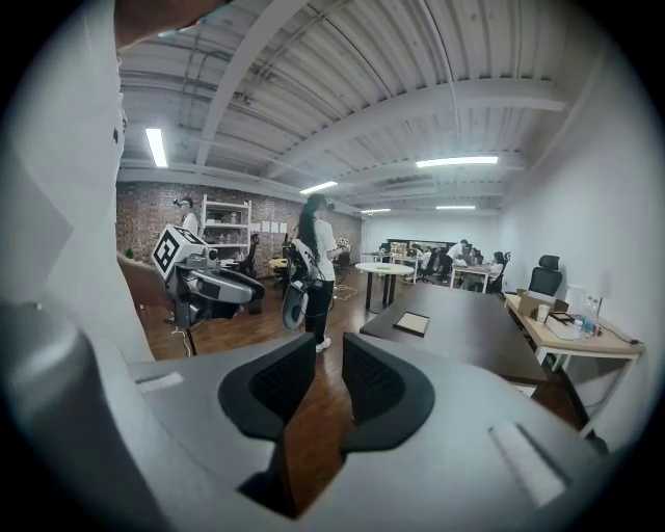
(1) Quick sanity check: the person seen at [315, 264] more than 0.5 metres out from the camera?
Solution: Yes.
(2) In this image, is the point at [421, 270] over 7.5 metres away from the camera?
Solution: No.
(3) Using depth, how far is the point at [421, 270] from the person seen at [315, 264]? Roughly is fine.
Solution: Just about 3.6 metres.
